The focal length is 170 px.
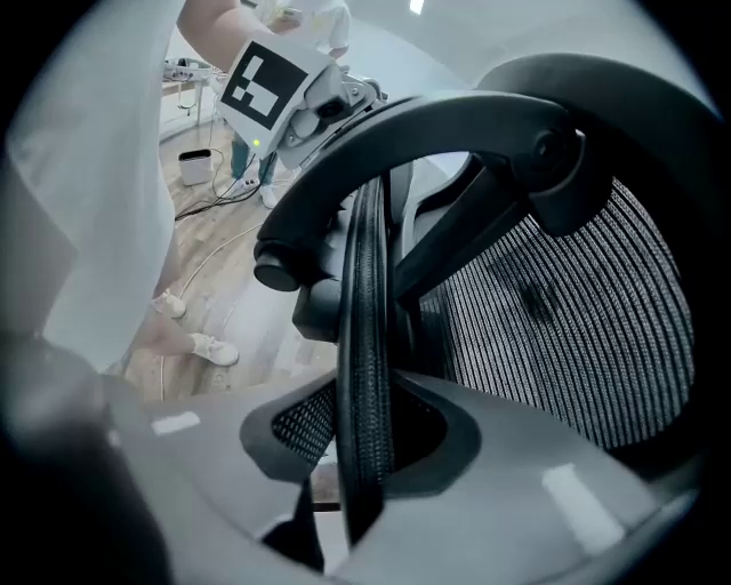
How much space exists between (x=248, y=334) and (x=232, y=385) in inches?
11.28

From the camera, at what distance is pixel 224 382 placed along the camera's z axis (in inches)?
25.96

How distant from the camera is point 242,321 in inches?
33.08

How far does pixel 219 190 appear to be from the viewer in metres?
1.09

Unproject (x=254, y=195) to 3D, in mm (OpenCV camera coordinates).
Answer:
(-996, -806, 1254)

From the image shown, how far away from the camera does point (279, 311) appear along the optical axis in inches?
38.33

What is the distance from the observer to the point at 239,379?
70.3cm

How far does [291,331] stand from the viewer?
37.68 inches

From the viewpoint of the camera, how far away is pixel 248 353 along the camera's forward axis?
786 millimetres

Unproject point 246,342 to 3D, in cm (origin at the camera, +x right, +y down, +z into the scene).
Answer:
(-66.1, 29.8, 80.6)

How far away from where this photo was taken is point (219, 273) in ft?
2.87

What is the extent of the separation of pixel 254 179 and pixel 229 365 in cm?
152.6

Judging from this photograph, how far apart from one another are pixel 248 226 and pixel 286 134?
1.31m

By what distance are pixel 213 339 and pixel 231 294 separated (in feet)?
0.96

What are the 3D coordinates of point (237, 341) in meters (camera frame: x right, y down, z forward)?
(-0.705, 0.290, 0.782)

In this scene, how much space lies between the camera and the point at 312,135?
0.13m
